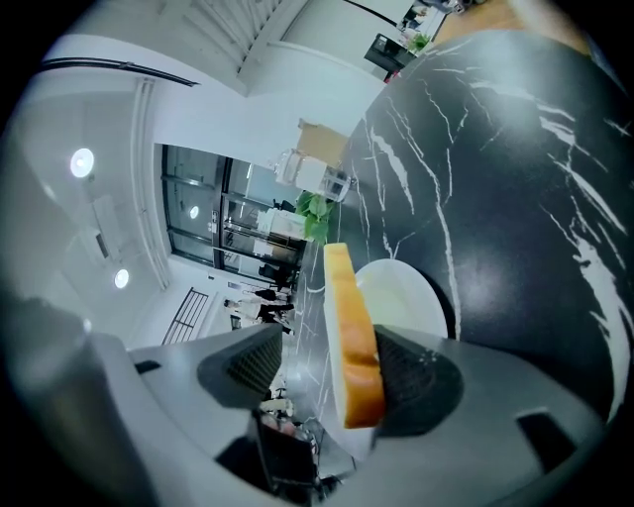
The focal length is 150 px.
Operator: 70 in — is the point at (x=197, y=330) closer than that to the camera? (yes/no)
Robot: no
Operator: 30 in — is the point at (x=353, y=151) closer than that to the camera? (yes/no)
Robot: yes
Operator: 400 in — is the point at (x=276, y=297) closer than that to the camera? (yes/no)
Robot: yes
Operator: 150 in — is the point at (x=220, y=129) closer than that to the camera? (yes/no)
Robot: yes
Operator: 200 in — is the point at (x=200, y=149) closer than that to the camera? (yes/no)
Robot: yes
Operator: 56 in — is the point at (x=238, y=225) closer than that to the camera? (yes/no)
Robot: no
